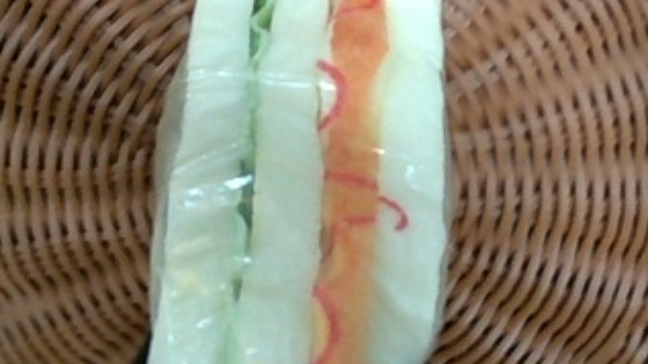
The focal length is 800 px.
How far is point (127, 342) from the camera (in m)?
0.228
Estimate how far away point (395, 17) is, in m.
0.145
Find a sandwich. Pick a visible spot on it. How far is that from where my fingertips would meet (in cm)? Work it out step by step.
Where the fingertips would meet: at (290, 363), depth ≈ 16.3 cm
Sandwich: at (303, 283), depth ≈ 12.6 cm
Forward = object depth - fingertip depth = 12.6 - 16.3 = -3.7 cm
Right of the fingertips ≈ 0.5 cm
Down from the fingertips ≈ -2.5 cm
Straight-line distance = √(forward² + right² + down²) = √((-3.7)² + 0.5² + (-2.5)²) = 4.5 cm
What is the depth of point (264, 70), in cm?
13.9
